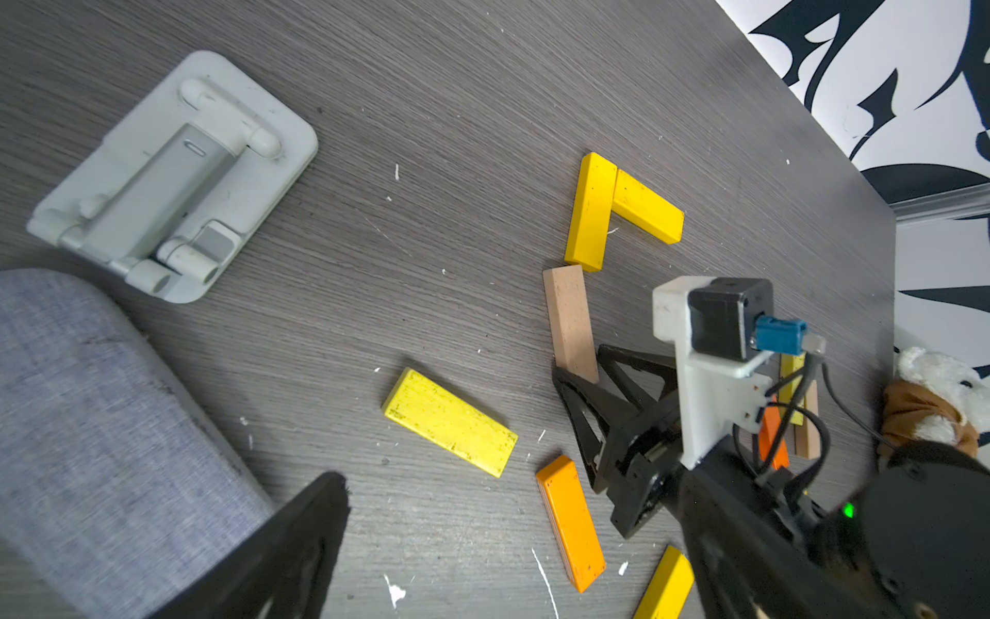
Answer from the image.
* **Aim at the side yellow block @ [596, 181] image vertical direction:** up
* **distance from camera to the orange block @ [558, 478] (cm):** 24.7
* **the side yellow block @ [596, 181] horizontal side vs hand:** right
* **gripper lateral delta to the orange block @ [558, 478] (cm):** right 3.9
